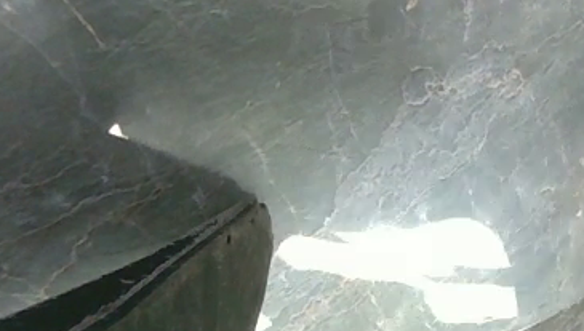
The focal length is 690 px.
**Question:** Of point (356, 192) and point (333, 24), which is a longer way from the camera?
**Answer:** Point (356, 192) lies farther out.

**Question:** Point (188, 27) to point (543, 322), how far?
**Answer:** About 19 cm.

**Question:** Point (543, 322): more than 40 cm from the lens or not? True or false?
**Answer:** False.

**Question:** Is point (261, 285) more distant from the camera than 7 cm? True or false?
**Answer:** True.

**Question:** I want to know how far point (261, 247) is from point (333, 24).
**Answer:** ~5 cm

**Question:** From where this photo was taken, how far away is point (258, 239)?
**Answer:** Roughly 15 cm from the viewpoint.

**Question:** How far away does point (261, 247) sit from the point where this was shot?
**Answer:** Roughly 15 cm.

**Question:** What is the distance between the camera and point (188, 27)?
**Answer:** 13 cm or so.

